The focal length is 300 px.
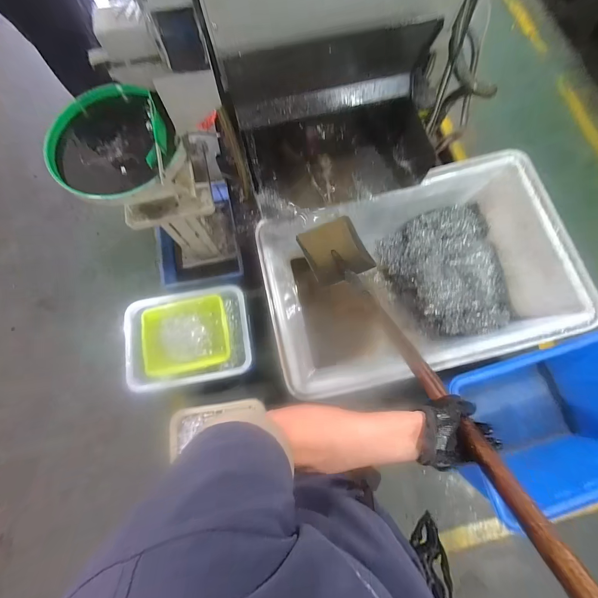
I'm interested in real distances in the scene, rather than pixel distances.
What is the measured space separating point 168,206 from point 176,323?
477 mm

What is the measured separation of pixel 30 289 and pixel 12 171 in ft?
1.92

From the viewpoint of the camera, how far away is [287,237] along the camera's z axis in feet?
4.28

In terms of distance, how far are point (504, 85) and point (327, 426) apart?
263.1 cm

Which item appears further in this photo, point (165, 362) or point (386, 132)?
point (165, 362)

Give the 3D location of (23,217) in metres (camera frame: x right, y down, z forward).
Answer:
(-1.268, -0.378, 1.375)

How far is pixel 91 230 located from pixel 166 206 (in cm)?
74.1

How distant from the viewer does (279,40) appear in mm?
704

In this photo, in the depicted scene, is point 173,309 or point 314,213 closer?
point 314,213

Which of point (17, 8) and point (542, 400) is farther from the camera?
point (542, 400)

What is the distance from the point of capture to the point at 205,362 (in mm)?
1235

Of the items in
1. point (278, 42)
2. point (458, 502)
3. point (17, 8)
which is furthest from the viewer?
point (458, 502)

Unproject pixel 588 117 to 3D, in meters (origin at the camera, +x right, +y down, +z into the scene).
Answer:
(1.547, -0.971, 1.516)

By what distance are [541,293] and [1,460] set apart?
2.30 metres

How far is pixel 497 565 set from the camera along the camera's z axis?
3.888 ft

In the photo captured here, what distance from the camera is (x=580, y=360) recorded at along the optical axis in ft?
3.83

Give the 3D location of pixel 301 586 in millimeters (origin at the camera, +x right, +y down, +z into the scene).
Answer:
(1, 155, 171)

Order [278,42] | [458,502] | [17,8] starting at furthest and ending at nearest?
[458,502] → [17,8] → [278,42]

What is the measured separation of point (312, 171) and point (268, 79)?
32.4 cm

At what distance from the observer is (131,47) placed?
699 mm

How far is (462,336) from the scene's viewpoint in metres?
1.21

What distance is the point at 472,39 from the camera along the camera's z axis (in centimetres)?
124.1

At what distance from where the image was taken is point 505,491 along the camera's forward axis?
41.3 cm
